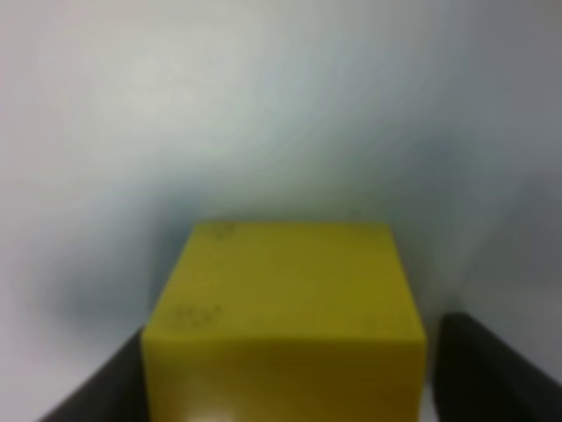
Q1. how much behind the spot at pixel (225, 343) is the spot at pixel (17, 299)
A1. The spot at pixel (17, 299) is 3.4 cm farther back.

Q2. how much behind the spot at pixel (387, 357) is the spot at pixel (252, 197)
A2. The spot at pixel (252, 197) is 2.2 cm farther back.

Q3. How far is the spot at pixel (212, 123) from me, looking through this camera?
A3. Approximately 10.5 cm.

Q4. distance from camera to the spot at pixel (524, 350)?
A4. About 10.4 cm.

